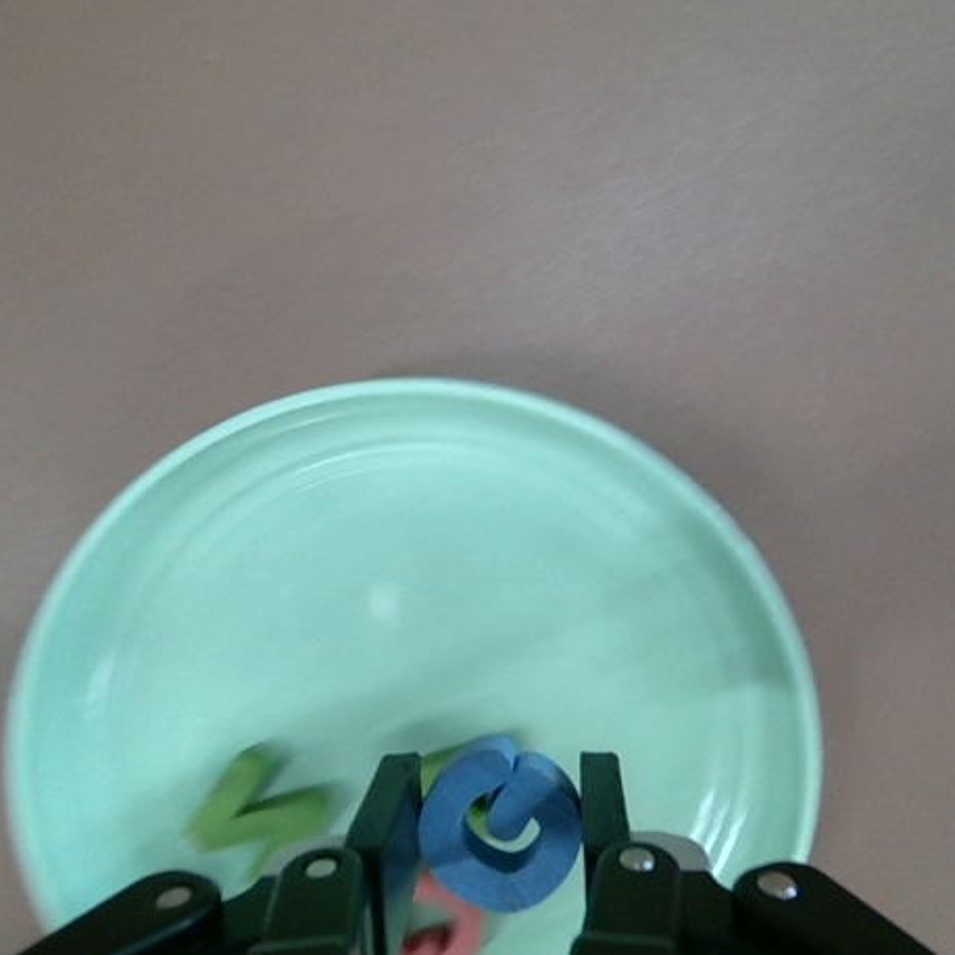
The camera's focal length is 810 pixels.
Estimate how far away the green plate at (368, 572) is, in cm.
19.3
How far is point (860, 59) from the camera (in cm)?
20.1
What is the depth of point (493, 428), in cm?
19.6
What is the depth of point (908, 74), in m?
0.202
